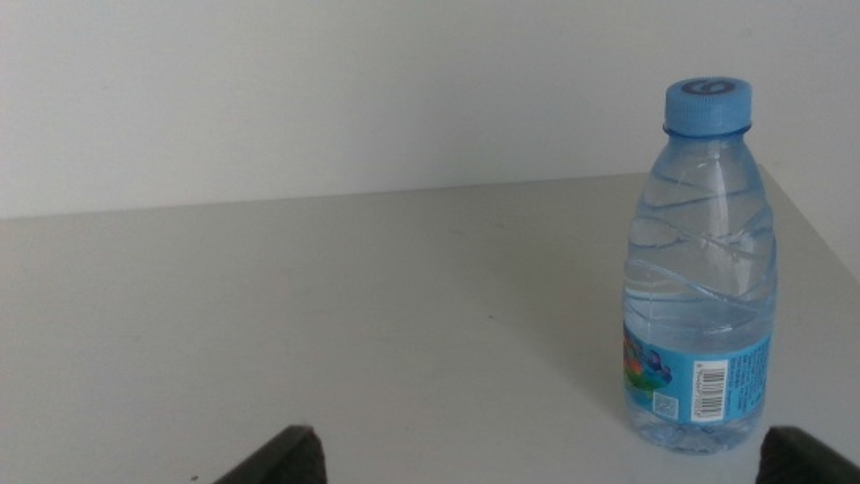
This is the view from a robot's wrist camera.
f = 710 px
How far away does the blue cap near (706, 100) sit from the point where this was shot?
0.263 m

How far away does the bottle near (699, 267) sit from the point where this was shot?
0.294 m

How wide does the bottle near (699, 267) measure?
0.062 m

